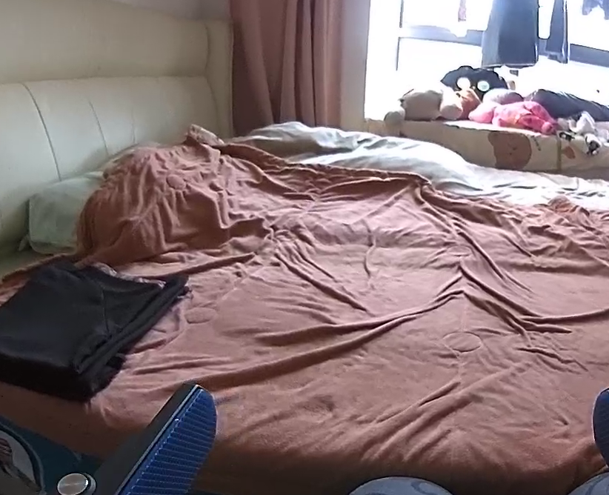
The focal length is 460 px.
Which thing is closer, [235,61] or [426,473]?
[426,473]

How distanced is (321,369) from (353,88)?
5.639 feet

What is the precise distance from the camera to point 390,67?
7.273ft

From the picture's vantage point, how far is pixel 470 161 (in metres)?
2.001

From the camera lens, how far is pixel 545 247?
0.961m

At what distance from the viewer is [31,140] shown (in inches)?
37.88

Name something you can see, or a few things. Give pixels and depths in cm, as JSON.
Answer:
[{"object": "brown bedspread", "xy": [435, 301], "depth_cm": 74.7}, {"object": "cream headboard", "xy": [50, 125], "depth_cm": 102.6}]

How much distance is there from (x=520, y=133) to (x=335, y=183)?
1097mm

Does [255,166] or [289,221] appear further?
[255,166]

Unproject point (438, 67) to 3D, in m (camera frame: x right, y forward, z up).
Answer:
(0.727, 2.356, 1.037)

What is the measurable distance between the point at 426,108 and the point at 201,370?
1808mm

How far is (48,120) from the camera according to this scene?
40.16 inches

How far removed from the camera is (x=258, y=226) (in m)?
1.088

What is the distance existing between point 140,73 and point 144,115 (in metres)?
0.166

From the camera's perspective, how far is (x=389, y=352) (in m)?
0.599

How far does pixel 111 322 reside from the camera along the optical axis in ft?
2.009

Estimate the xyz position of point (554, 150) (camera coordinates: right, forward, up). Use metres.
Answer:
(1.170, 1.880, 0.475)

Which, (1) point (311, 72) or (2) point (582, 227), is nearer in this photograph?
(2) point (582, 227)
